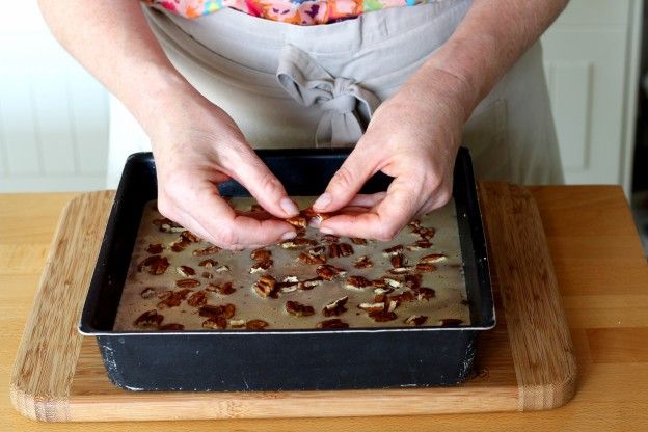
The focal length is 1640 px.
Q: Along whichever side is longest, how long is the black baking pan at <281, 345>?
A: 239 millimetres
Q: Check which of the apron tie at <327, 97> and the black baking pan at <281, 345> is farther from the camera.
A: the apron tie
